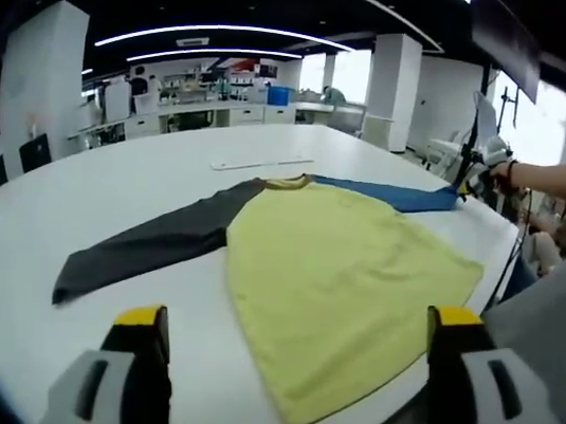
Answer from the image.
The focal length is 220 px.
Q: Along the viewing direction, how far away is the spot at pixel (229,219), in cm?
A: That's 34.9 cm.
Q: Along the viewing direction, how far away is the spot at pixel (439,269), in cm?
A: That's 27.0 cm.
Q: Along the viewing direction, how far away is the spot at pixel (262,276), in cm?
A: That's 25.5 cm.
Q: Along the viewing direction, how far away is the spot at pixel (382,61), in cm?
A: That's 330.5 cm.
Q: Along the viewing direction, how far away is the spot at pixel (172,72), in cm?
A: That's 476.3 cm.
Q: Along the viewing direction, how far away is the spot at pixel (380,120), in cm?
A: That's 320.0 cm.
